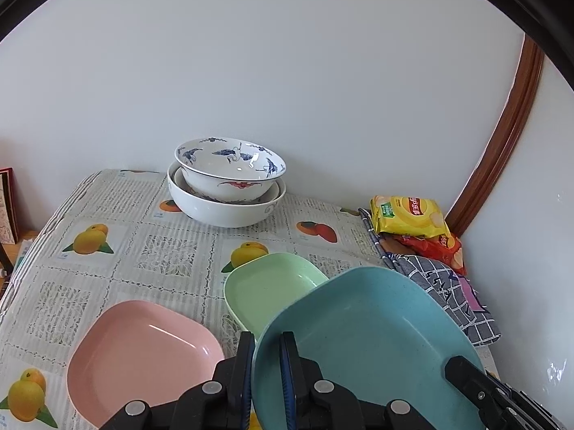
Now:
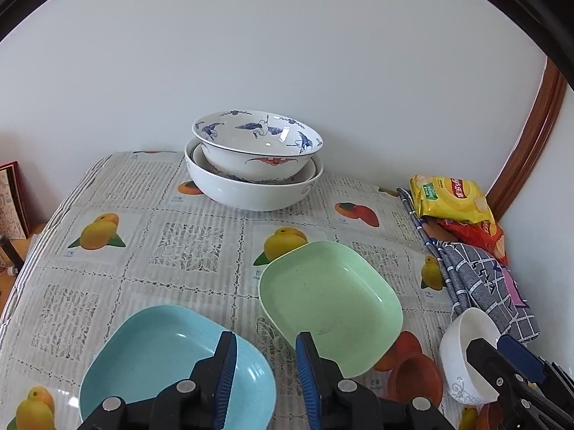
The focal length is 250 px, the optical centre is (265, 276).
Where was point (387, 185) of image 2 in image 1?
[349, 205]
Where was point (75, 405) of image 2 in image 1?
[64, 383]
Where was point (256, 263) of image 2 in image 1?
[223, 270]
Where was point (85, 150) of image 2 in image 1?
[77, 165]
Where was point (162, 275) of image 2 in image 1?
[145, 277]
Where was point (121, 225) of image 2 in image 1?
[110, 235]
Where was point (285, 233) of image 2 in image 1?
[250, 246]
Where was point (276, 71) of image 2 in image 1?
[251, 102]
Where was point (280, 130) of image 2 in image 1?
[251, 156]
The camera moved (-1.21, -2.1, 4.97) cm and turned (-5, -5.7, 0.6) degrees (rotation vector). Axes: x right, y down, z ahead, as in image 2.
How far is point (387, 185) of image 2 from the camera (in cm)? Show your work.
Same point in image 1: (349, 205)
Lens distortion: too large to triangulate
Estimated depth ≈ 48.1 cm
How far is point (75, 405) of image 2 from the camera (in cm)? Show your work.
Same point in image 1: (64, 383)
Lens distortion: too large to triangulate
Estimated depth ≈ 15.4 cm
